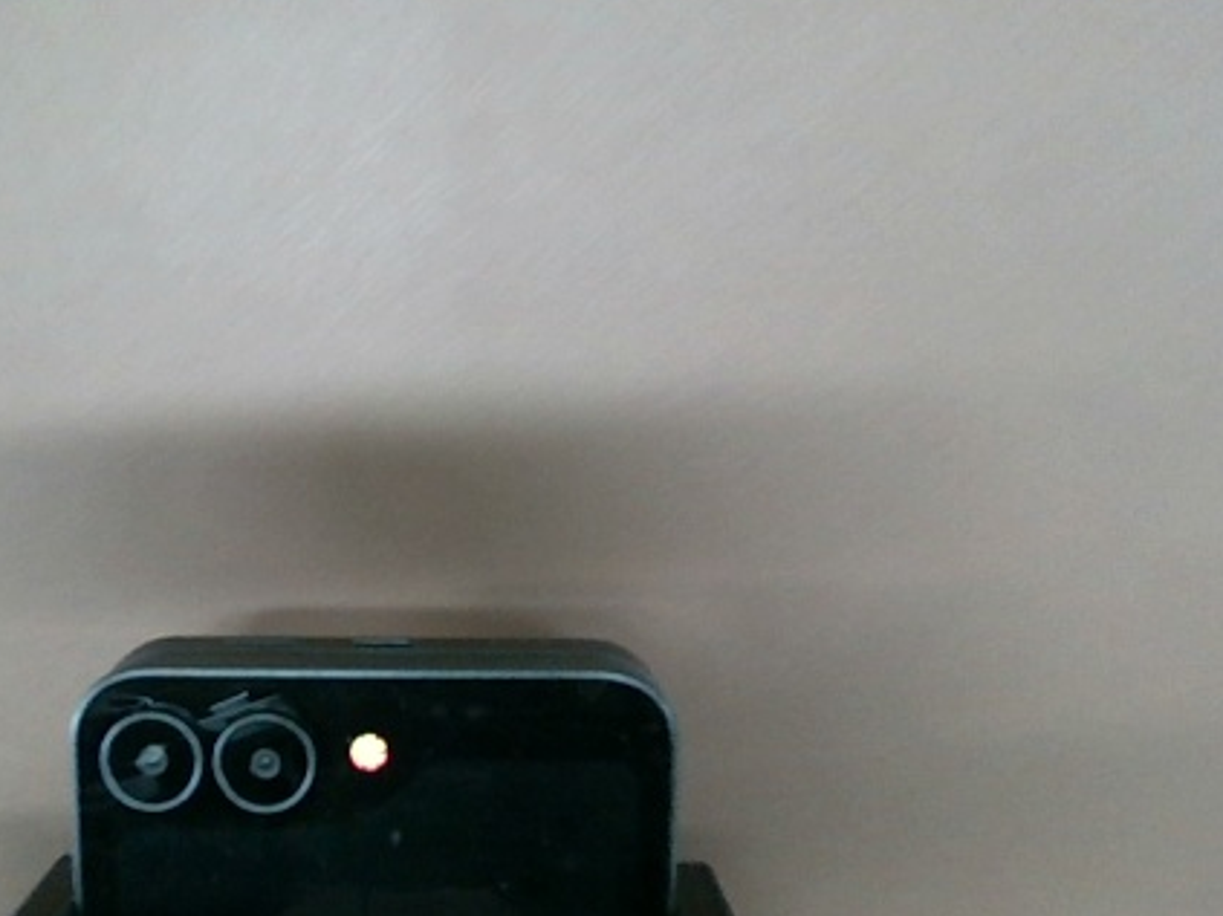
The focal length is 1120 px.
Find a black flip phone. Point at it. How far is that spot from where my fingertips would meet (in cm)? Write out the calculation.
Where the fingertips would meet: pixel (384, 901), depth ≈ 16.4 cm
Black flip phone: pixel (377, 862), depth ≈ 13.1 cm
Forward = object depth − fingertip depth = 13.1 − 16.4 = -3.3 cm
Right of the fingertips ≈ 0.1 cm
Down from the fingertips ≈ -1.7 cm
Total distance = √(forward² + right² + down²) = √((-3.3)² + 0.1² + (-1.7)²) = 3.7 cm
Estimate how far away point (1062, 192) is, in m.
0.17
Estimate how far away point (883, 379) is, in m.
0.17
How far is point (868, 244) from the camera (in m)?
0.17
